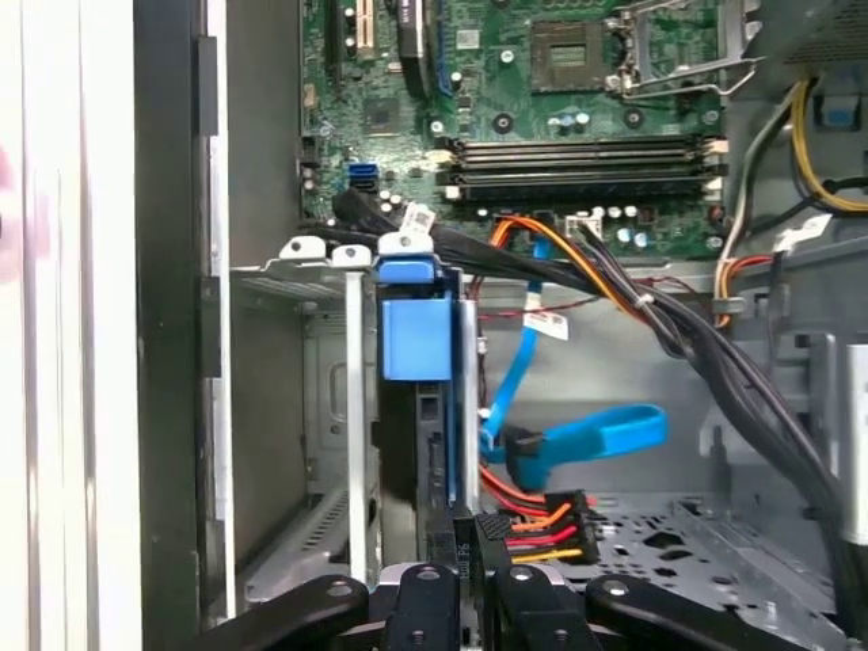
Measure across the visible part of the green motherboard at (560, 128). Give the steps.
Actual span ≈ 24.3 cm
Edges: (303, 126), (722, 130)
Span in pixels = √((722 − 303)² + (130 − 126)²) = 419 px
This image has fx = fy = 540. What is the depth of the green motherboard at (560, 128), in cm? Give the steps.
Distance from the camera = focal length × actual span ÷ span in pixels = 540 × 24.3 ÷ 419 = 31.3 cm
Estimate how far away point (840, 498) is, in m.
0.17
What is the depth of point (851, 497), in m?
0.16
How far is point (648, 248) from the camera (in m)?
0.31
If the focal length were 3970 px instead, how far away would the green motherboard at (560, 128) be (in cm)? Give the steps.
Distance from the camera = focal length × actual span ÷ span in pixels = 3970 × 24.3 ÷ 419 = 230.2 cm
